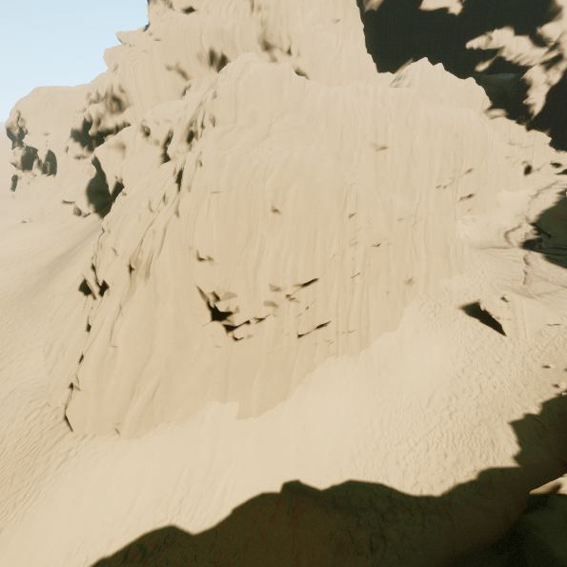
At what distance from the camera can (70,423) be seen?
12.7 m

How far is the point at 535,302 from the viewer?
782 inches

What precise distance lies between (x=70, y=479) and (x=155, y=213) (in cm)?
1199

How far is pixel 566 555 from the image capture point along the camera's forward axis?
7872 mm

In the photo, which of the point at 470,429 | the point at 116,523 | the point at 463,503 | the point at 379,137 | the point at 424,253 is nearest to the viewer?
the point at 116,523

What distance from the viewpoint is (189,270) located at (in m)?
14.2

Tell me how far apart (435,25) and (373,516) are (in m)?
57.8

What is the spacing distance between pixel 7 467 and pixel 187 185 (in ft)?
45.3

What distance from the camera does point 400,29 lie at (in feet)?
144

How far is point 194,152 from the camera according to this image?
53.5 feet

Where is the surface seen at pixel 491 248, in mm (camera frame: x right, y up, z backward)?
(19009, 3245, -27370)

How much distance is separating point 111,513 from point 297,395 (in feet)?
26.8

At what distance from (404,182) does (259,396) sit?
20122 mm

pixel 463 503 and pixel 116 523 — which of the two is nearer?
pixel 116 523

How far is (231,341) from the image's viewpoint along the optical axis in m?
14.6

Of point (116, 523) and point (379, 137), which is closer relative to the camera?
point (116, 523)

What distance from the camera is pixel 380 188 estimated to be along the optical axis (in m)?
23.7

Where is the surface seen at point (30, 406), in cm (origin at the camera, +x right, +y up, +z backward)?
(-1159, -563, -1441)

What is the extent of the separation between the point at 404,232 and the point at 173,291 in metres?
16.5

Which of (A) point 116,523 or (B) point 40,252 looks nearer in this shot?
(A) point 116,523

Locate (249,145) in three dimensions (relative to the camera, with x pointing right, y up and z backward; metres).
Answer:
(-1.87, 7.65, -16.73)

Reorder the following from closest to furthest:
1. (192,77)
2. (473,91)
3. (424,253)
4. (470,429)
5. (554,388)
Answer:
1. (470,429)
2. (554,388)
3. (424,253)
4. (192,77)
5. (473,91)

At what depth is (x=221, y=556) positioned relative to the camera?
1050 cm
